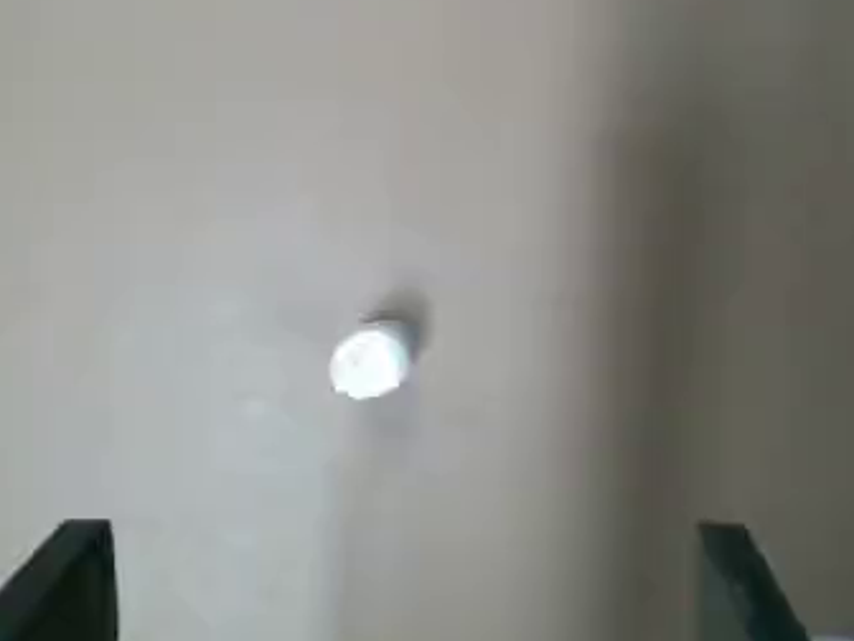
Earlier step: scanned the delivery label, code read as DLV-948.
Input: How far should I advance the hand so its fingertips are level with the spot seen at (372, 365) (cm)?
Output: 33.6 centimetres
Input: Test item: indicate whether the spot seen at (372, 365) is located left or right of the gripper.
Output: Left
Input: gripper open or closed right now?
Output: Open, jaws wide apart.
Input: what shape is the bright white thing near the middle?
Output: It looks roundish from this view.
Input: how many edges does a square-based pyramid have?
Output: A square-based pyramid has 8 edges.
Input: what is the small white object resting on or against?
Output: It's on a plain greyish surface.
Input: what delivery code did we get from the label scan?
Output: The label scan read DLV-948.
